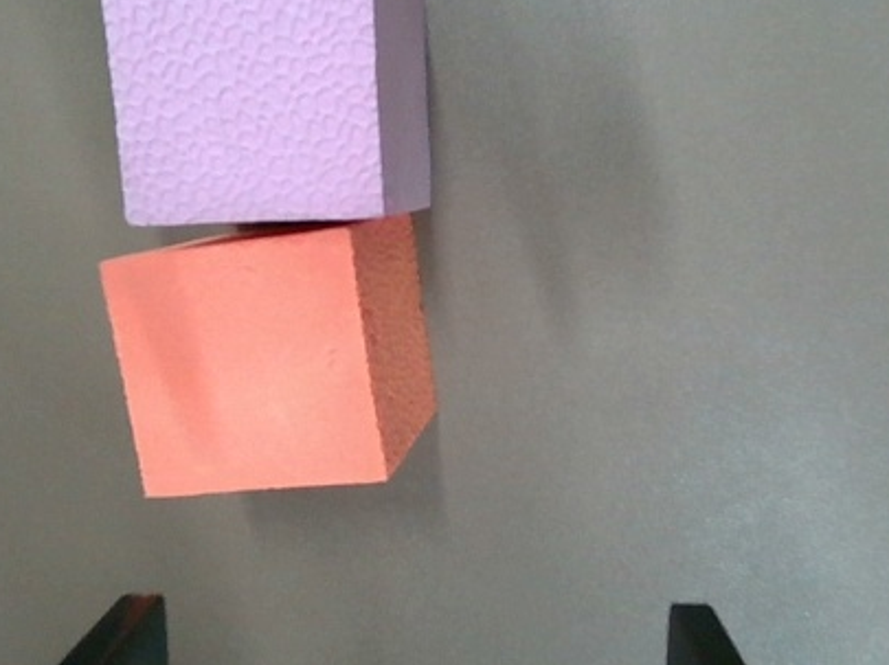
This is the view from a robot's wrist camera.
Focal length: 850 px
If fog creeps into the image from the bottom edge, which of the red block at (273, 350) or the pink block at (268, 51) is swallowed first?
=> the red block
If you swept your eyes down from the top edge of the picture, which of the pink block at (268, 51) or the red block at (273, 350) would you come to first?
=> the pink block
